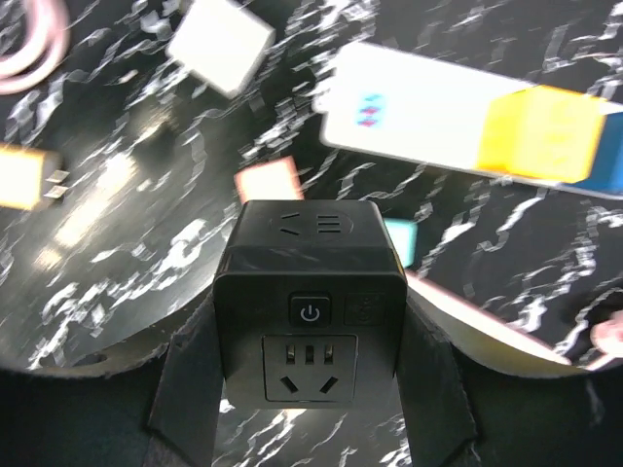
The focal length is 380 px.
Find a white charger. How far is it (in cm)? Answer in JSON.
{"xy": [221, 41], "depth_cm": 29.0}
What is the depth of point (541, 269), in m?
0.384
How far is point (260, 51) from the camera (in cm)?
30.4
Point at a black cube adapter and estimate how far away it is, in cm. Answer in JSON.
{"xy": [310, 282], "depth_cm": 10.9}
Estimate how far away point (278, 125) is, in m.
0.334
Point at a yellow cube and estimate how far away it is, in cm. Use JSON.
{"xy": [541, 133], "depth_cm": 26.9}
